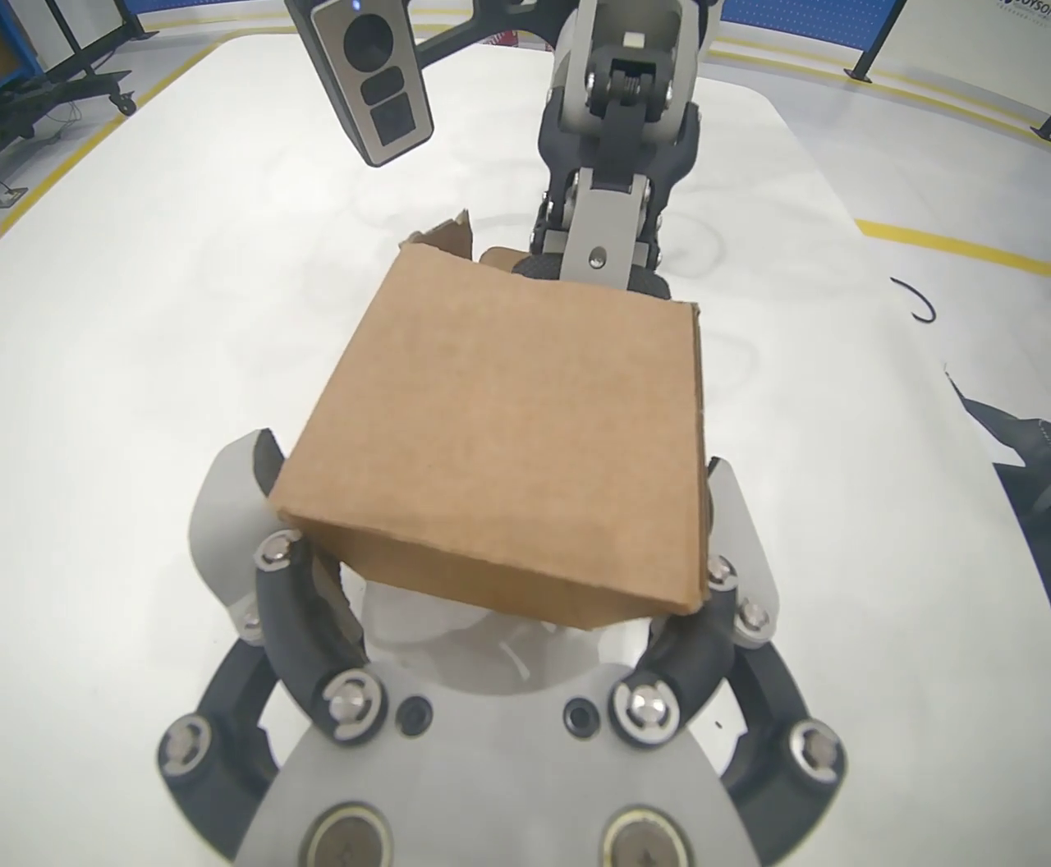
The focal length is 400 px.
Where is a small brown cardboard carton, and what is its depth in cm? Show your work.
Pixel: (502, 443)
Edge pixels: (338, 364), (706, 515)
Size in pixels = sqrt((706 - 338)^2 + (515 - 364)^2) = 398 px
Real size: about 9.0 cm
Depth = focal length * real size / size in pixels = 400 * 9.0 / 398 = 9.0 cm
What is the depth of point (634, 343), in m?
0.103
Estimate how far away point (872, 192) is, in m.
1.415
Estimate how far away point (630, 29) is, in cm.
11.4
